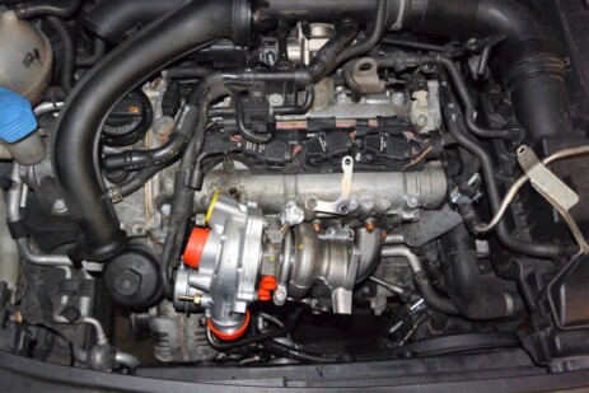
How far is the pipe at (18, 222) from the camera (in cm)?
68.1
